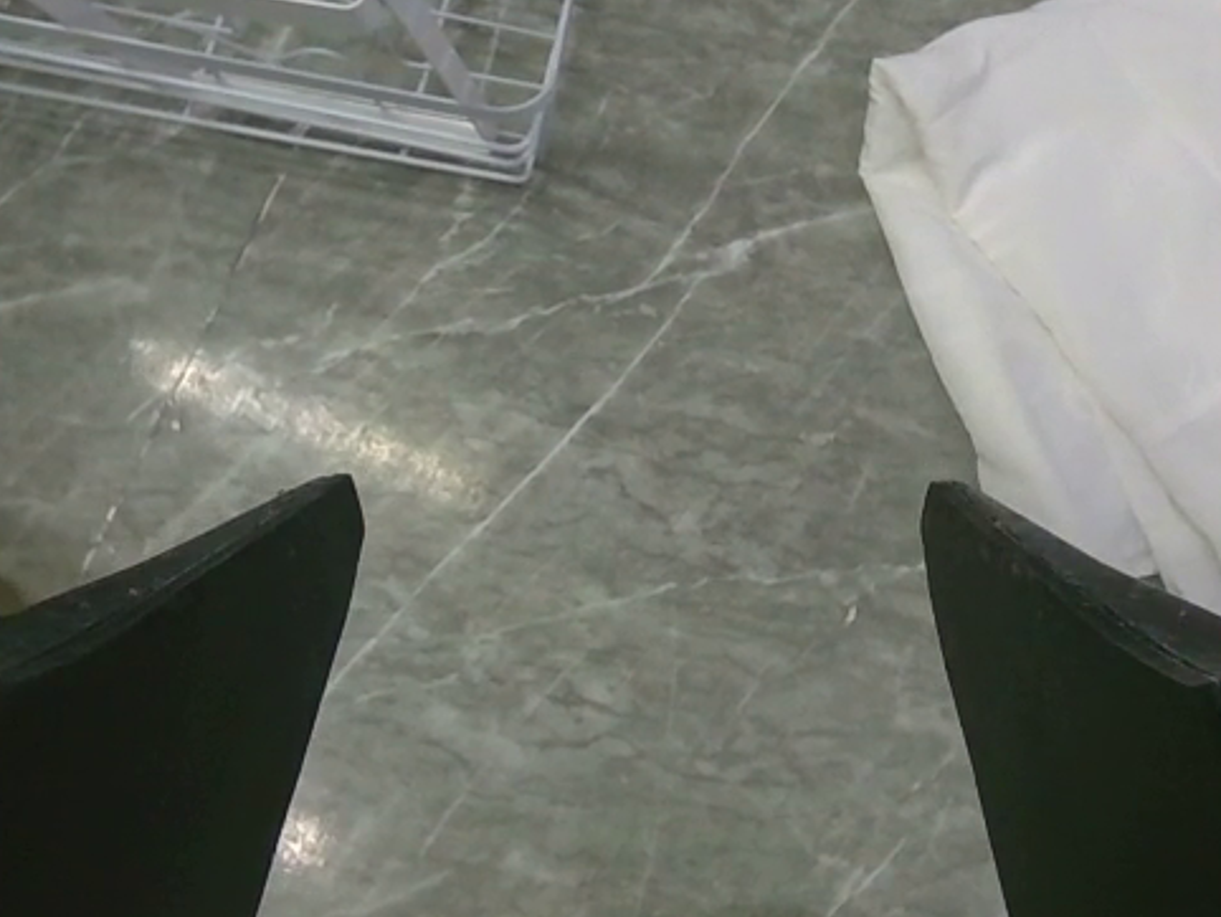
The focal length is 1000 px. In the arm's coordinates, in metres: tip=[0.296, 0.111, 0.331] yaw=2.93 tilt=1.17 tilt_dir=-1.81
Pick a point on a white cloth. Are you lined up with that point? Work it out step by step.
White cloth: pixel (1199, 363)
Going straight down, the gripper lands at: (633, 618)
Error right in the picture ≈ 0.272 m
Error up in the picture ≈ 0.119 m
Picture right, in the arm's axes = (cos(yaw), sin(yaw)) = (cos(2.93), sin(2.93)) = (-0.978, 0.210)
Picture up, in the arm's axes = (-sin(yaw), cos(yaw)) = (-0.210, -0.978)
Move = error right · picture right + error up · picture up = 0.272 · (-0.978, 0.210) + 0.119 · (-0.210, -0.978) = (-0.291, -0.059) m
Goal = tip + move = (0.296, 0.111) + (-0.291, -0.059) = (0.005, 0.052) m
Distance to move = √((-0.291)² + (-0.059)²) = 0.297 m
Lined up (within 0.02 m)? 0.297 ≥ 0.02, so no
